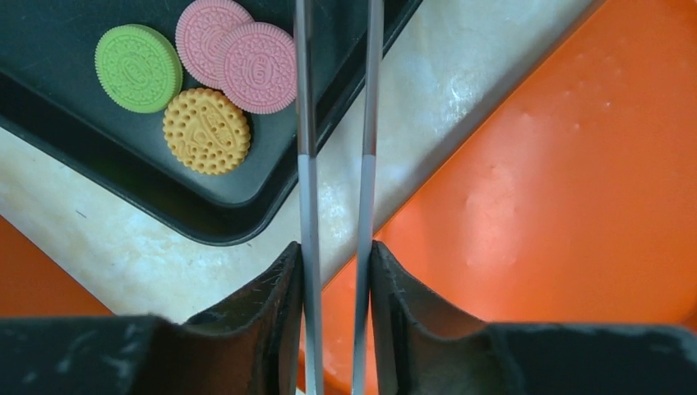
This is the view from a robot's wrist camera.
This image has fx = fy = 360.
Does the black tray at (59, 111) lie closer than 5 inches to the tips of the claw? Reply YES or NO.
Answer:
NO
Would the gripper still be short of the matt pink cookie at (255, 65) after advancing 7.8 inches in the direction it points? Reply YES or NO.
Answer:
NO
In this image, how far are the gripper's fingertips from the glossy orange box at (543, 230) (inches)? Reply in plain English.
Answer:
approx 5.6 inches
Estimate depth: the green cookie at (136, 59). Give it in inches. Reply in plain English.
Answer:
It's 7.3 inches away.
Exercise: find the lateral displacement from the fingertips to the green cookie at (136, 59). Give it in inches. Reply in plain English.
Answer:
4.2 inches left or so.
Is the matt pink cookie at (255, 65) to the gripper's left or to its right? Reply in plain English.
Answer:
Easy: left.
